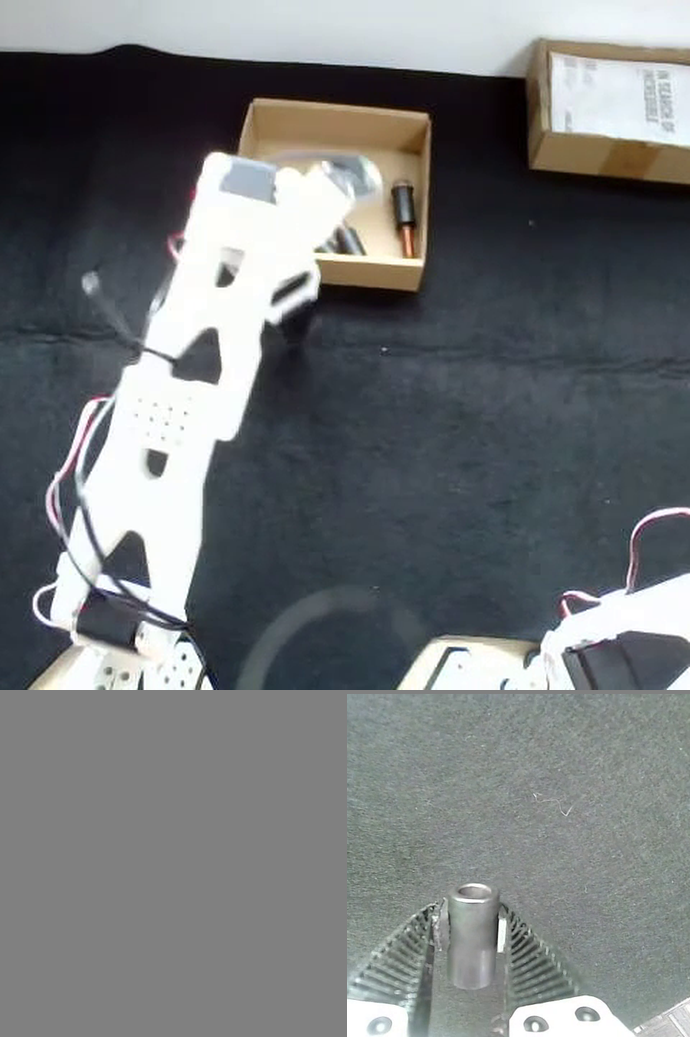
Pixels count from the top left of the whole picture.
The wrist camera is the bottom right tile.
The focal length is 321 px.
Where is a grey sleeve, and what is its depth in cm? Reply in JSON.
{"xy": [473, 940], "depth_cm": 12.3}
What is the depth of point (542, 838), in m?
0.180
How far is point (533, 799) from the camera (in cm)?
17.3
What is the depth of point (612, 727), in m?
0.164
